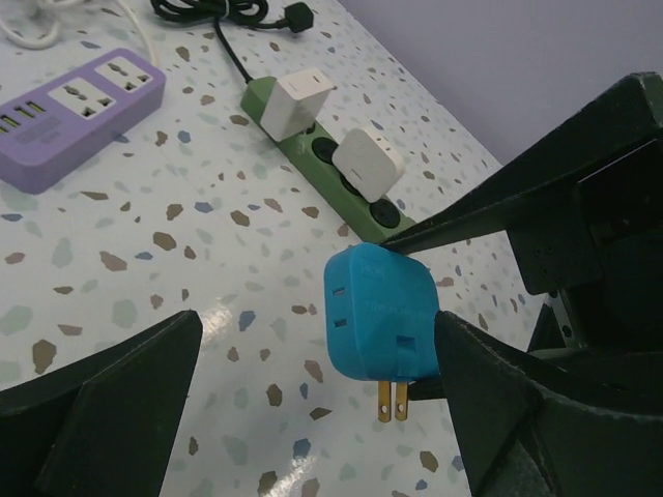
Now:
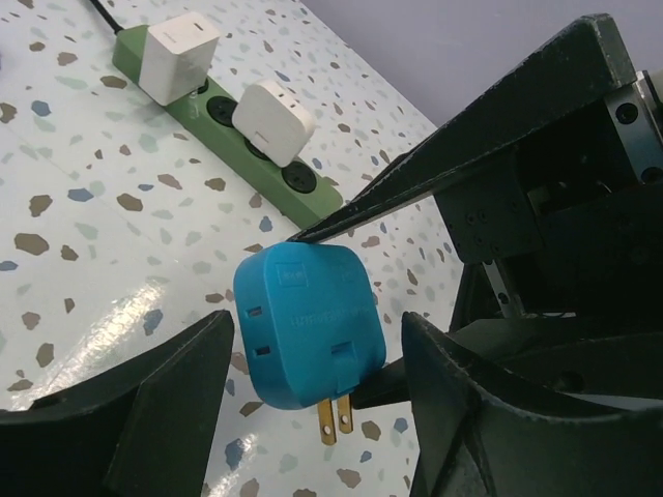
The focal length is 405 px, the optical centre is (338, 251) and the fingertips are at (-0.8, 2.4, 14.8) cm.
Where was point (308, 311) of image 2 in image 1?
[381, 301]
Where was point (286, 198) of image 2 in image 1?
[371, 230]
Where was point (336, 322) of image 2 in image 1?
[403, 318]
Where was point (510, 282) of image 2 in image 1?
[573, 313]
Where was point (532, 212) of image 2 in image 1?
[594, 243]
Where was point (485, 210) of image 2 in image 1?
[551, 243]
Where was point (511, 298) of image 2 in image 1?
[574, 331]
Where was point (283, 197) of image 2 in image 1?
[368, 229]
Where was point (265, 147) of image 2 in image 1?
[358, 183]
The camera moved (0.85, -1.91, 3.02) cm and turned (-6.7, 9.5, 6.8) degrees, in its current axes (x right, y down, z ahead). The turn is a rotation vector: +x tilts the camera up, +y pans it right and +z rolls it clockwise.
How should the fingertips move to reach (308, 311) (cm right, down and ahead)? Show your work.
Same point in image 1: (381, 301)
Lens distortion: small
With the camera's turn undone = (381, 301) rotated by (6.7, -9.5, -6.8) degrees = (316, 252)
Shift in y = 252 − 311 = -59 px
Pixels from centre = 252 − 251 = 1 px
Depth = (focal length × move down − pixels from centre × move ahead) ÷ shift = (405 × (-1.91) − 1 × 3.02) ÷ (-59) = (-773.55 − 3.02) ÷ (-59) = -776.57 ÷ (-59) = 13.2 cm
Right of the camera = (x − centre x) × depth ÷ focal length = (308 − 338) × 13.2 ÷ 405 = -1.0 cm
Down from the camera = (y − centre y) × depth ÷ focal length = (311 − 251) × 13.2 ÷ 405 = 2.0 cm
From the fingertips = (right, down, depth) − fingertips = (-1.0, 2.0, 13.2) − (-0.8, 2.4, 14.8) = (-0.2, -0.4, -1.6) cm
Between the fingers? maybe
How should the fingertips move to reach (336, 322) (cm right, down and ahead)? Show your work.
Same point in image 1: (403, 318)
Lens distortion: small
With the camera's turn undone = (403, 318) rotated by (6.7, -9.5, -6.8) degrees = (340, 265)
Shift in y = 265 − 322 = -57 px
Pixels from centre = 265 − 251 = 14 px
Depth = (focal length × move down − pixels from centre × move ahead) ÷ shift = (405 × (-1.91) − 14 × 3.02) ÷ (-57) = (-773.55 − 42.28) ÷ (-57) = -815.83 ÷ (-57) = 14.3 cm
Right of the camera = (x − centre x) × depth ÷ focal length = (336 − 338) × 14.3 ÷ 405 = -0.1 cm
Down from the camera = (y − centre y) × depth ÷ focal length = (322 − 251) × 14.3 ÷ 405 = 2.5 cm
From the fingertips = (right, down, depth) − fingertips = (-0.1, 2.5, 14.3) − (-0.8, 2.4, 14.8) = (0.7, 0.1, -0.5) cm
Between the fingers? yes
